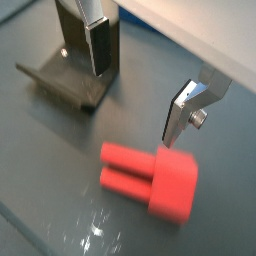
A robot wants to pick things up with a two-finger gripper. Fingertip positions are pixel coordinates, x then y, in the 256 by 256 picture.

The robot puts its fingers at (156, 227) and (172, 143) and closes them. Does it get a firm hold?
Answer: Yes

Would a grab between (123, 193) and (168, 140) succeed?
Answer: Yes

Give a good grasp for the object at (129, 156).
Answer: [[141, 223], [170, 139]]

